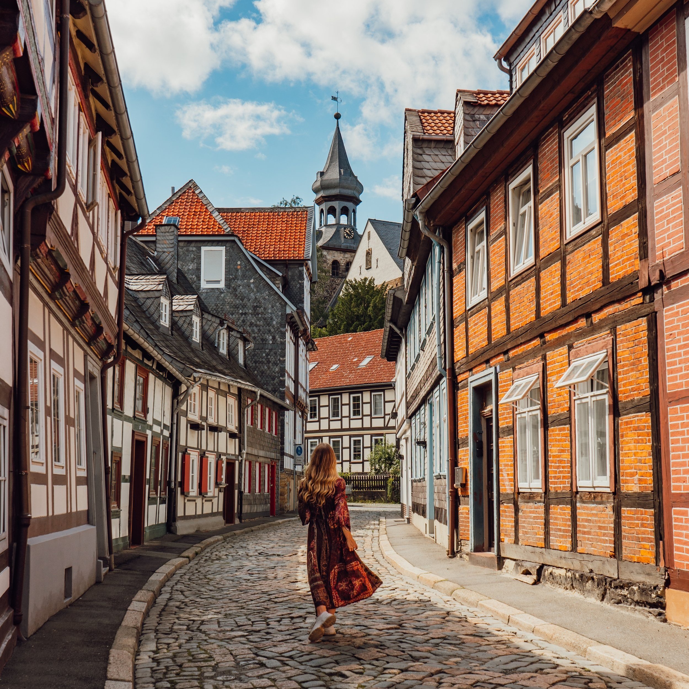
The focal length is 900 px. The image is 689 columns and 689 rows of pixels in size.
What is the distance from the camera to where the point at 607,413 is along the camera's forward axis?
9.12 metres

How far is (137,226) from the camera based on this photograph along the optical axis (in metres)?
14.6

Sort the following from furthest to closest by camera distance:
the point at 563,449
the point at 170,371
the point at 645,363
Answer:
1. the point at 170,371
2. the point at 563,449
3. the point at 645,363

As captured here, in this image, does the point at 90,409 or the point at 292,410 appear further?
the point at 292,410

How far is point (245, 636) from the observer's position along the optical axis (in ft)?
26.5

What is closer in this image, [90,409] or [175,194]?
[90,409]

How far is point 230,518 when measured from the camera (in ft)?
91.0

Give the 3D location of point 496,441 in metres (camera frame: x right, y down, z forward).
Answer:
(2.19, 1.40, 12.98)

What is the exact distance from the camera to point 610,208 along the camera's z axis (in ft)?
30.4

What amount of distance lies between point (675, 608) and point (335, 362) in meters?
53.1

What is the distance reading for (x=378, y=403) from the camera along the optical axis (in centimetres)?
5647

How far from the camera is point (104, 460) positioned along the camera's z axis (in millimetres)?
12734

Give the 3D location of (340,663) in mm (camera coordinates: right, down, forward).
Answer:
(-33, 2383, 6746)

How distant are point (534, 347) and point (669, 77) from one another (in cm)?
413

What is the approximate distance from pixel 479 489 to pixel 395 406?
2463cm

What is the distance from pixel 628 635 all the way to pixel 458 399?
815 centimetres

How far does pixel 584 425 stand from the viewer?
9.80 m

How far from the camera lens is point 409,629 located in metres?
8.27

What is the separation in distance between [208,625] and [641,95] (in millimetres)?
6615

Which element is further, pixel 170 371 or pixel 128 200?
pixel 170 371

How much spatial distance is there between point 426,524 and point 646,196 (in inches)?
551

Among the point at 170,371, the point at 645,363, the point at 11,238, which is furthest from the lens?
the point at 170,371

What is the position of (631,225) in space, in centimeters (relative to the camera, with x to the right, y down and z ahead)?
(280, -116, 879)
